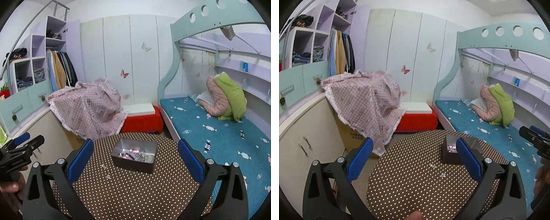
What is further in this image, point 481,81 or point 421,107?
point 481,81

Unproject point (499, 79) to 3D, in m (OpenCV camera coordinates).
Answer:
(1.515, -0.518, 1.326)

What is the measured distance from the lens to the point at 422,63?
1.412 meters

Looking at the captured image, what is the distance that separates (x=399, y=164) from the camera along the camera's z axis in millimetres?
310

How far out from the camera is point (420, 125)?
4.706 ft

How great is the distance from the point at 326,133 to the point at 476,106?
1.875 meters

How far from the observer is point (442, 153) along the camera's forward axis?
13.65 inches

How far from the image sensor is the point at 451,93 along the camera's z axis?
5.557ft

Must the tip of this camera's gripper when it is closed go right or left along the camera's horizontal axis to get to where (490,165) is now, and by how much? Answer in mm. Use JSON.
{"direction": "right", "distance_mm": 60}

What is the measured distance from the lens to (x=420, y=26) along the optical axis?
3.760ft

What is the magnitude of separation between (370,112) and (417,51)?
3.542 feet

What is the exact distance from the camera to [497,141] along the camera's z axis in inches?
32.23

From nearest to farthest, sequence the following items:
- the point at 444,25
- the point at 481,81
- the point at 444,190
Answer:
the point at 444,190 → the point at 444,25 → the point at 481,81

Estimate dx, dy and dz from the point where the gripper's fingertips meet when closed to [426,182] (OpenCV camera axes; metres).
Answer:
(0.035, 0.186, 0.124)

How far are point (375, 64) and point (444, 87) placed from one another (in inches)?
43.71

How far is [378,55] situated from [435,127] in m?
1.319

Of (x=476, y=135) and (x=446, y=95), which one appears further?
(x=446, y=95)

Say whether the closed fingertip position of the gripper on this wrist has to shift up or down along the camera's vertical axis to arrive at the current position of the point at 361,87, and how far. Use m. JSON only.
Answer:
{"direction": "up", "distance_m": 0.194}

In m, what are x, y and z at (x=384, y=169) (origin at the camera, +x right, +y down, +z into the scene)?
(-0.096, 0.192, 0.283)

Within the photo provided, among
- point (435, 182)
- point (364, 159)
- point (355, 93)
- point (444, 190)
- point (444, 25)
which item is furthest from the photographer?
point (444, 25)

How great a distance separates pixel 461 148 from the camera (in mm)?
95

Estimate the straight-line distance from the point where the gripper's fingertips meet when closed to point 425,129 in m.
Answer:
1.394

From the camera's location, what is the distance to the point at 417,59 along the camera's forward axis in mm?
1374

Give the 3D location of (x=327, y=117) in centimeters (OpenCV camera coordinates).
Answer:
(-75.1, 6.8, 66.2)

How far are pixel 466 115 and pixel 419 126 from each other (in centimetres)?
67.9

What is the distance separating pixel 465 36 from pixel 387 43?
43.57 inches

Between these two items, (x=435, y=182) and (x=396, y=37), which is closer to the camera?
(x=435, y=182)
